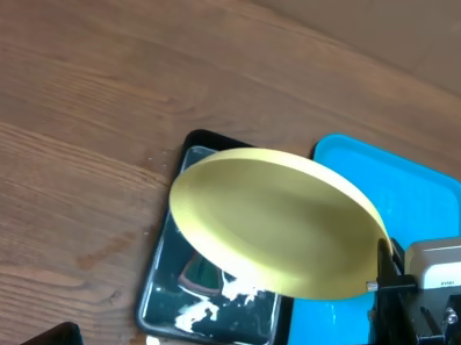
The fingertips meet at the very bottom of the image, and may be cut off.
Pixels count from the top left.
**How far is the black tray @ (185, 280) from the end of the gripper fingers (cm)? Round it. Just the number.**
39

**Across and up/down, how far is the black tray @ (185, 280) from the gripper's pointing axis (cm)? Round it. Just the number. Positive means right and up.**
[-10, -21]

